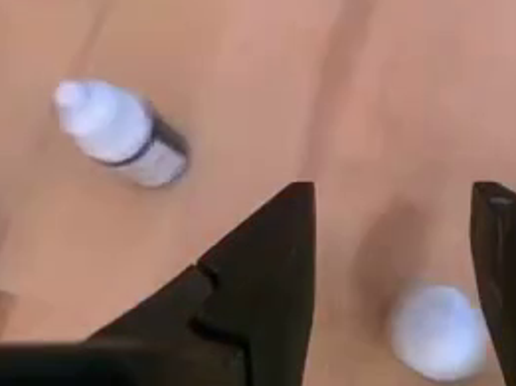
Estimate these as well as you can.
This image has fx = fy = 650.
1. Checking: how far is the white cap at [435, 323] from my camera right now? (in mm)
The white cap at [435, 323] sits about 119 millimetres away.
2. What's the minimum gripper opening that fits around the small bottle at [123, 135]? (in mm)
Close to 18 millimetres.
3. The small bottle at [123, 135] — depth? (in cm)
Somewhere near 15.9 centimetres.
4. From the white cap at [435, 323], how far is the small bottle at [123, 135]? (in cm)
Looks like 8.8 centimetres.
